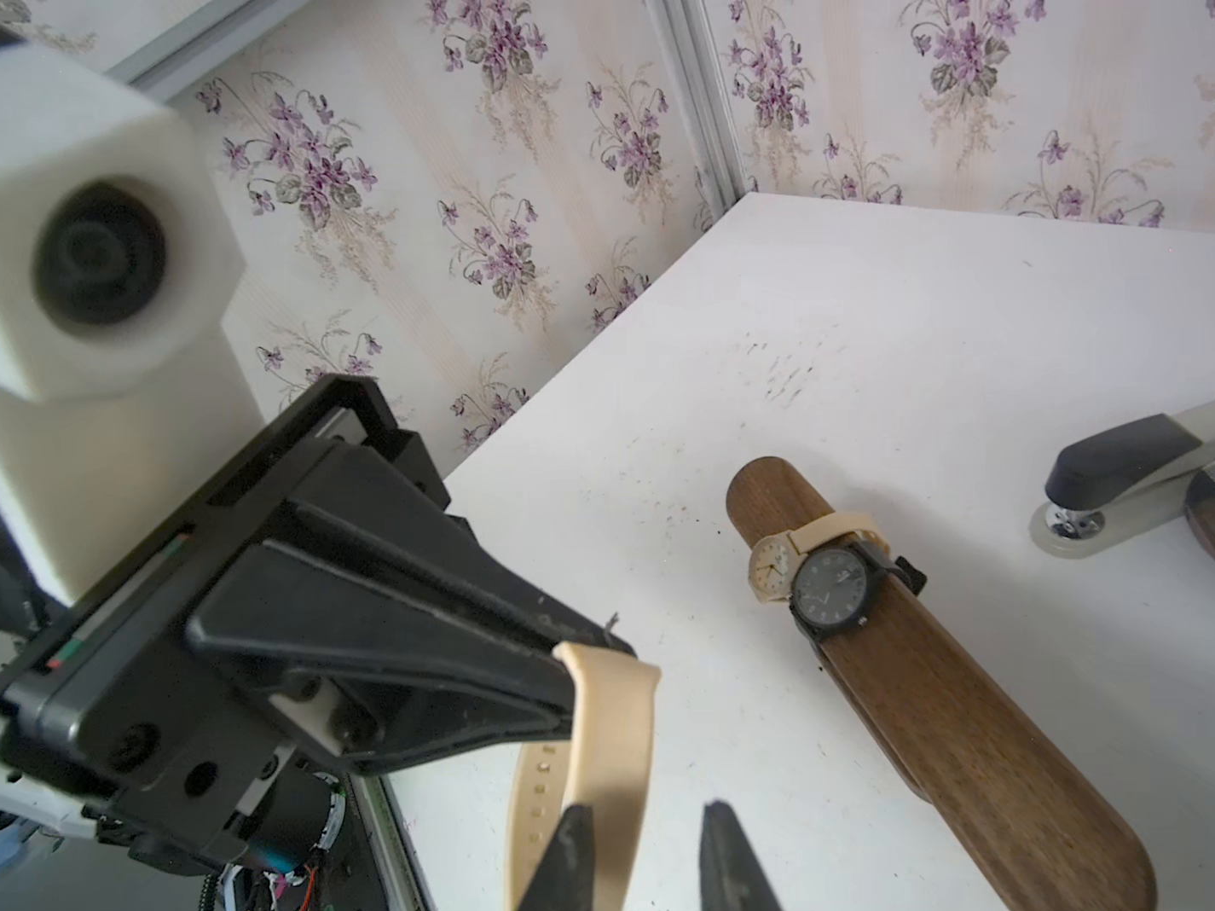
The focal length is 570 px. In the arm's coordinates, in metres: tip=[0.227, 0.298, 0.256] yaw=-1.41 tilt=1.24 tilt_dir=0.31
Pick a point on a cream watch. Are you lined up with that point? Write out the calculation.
Cream watch: at (594, 769)
Where the gripper would land, going straight down: (643, 837)
Error right in the image: about -0.006 m
Error up in the image: about 0.009 m
Image right, in the arm's axes = (cos(yaw), sin(yaw)) = (cos(-1.41), sin(-1.41)) = (0.160, -0.987)
Image up, in the arm's axes = (-sin(yaw), cos(yaw)) = (0.987, 0.160)
Move = error right * image right + error up * image up = -0.006 * (0.160, -0.987) + 0.009 * (0.987, 0.160) = (0.008, 0.007) m
New position = tip + move = (0.227, 0.298) + (0.008, 0.007) = (0.235, 0.305) m
Length of the move = sqrt(0.008^2 + 0.007^2) = 0.011 m
Lined up (within 0.02 m)? 0.011 < 0.02, so yes
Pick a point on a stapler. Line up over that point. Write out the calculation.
Stapler: at (1118, 481)
Where the gripper would land, going straight down: (643, 837)
Error right in the image: about 0.184 m
Error up in the image: about 0.185 m
Image right, in the arm's axes = (cos(yaw), sin(yaw)) = (cos(-1.41), sin(-1.41)) = (0.160, -0.987)
Image up, in the arm's axes = (-sin(yaw), cos(yaw)) = (0.987, 0.160)
Move = error right * image right + error up * image up = 0.184 * (0.160, -0.987) + 0.185 * (0.987, 0.160) = (0.212, -0.152) m
New position = tip + move = (0.227, 0.298) + (0.212, -0.152) = (0.439, 0.146) m
Length of the move = sqrt(0.212^2 + (-0.152)^2) = 0.261 m
Lined up to begin with (within 0.02 m)? 0.261 >= 0.02, so no
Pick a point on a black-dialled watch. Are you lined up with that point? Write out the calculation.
Black-dialled watch: at (845, 570)
Where the gripper would land, going straight down: (643, 837)
Error right in the image: about 0.043 m
Error up in the image: about 0.145 m
Image right, in the arm's axes = (cos(yaw), sin(yaw)) = (cos(-1.41), sin(-1.41)) = (0.160, -0.987)
Image up, in the arm's axes = (-sin(yaw), cos(yaw)) = (0.987, 0.160)
Move = error right * image right + error up * image up = 0.043 * (0.160, -0.987) + 0.145 * (0.987, 0.160) = (0.150, -0.019) m
New position = tip + move = (0.227, 0.298) + (0.150, -0.019) = (0.377, 0.279) m
Length of the move = sqrt(0.150^2 + (-0.019)^2) = 0.151 m
Lined up (within 0.02 m)? 0.151 >= 0.02, so no
